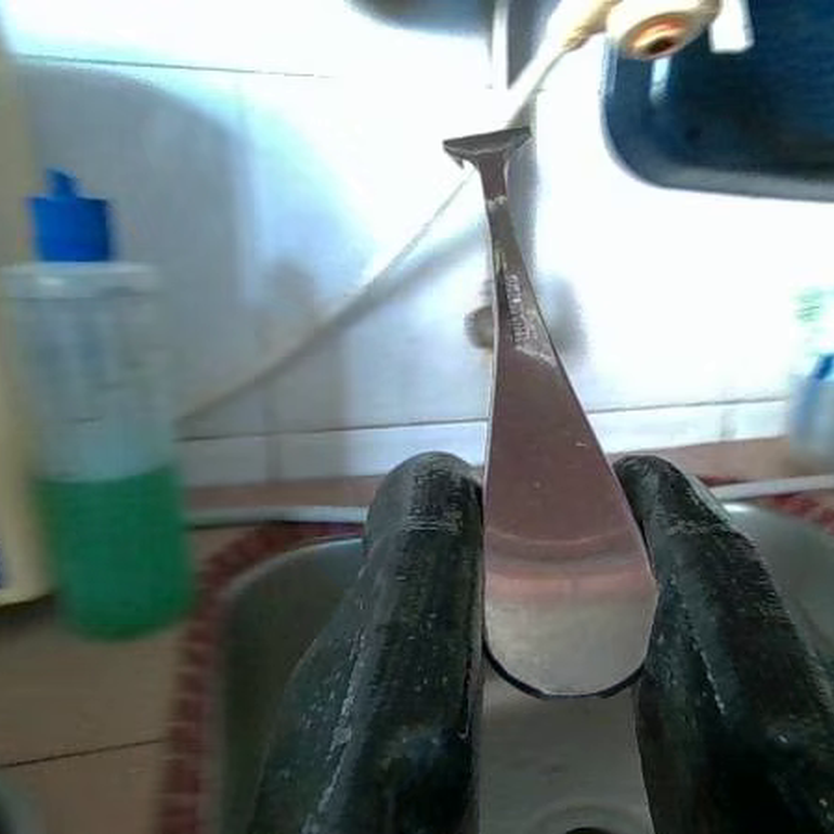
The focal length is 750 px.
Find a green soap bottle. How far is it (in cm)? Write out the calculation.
Pixel: (80, 307)
Opposite edges: (62, 174), (135, 634)
Span in the image = sqrt((135 - 62)**2 + (634 - 174)**2) = 466 px
Real span ~ 20.4 cm
Distance from the camera = focal length * real span / span in the image = 750 * 20.4 / 466 = 32.8 cm
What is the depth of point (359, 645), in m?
0.063
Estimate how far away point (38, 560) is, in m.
0.332
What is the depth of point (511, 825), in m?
0.451
